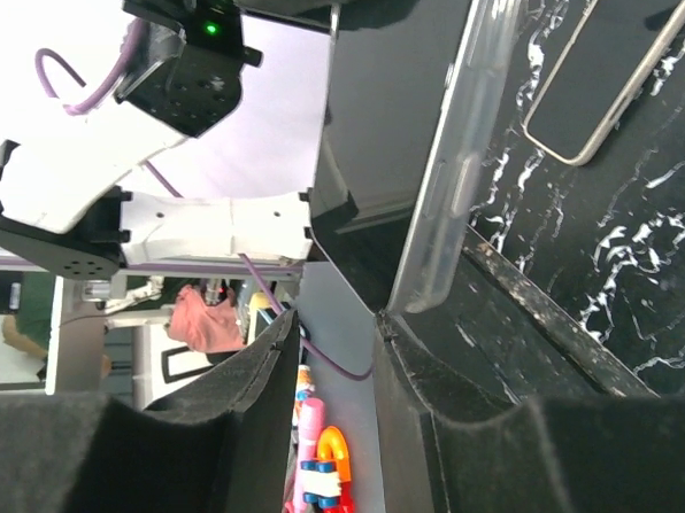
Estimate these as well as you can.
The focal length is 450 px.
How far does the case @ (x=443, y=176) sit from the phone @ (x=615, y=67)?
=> 32.1 centimetres.
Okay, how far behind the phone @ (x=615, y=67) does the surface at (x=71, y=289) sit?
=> 56.2 centimetres.
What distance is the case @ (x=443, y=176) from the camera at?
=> 11.9 centimetres.
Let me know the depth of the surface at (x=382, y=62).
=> 13.3 centimetres.
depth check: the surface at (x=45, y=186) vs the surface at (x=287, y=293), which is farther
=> The surface at (x=287, y=293).
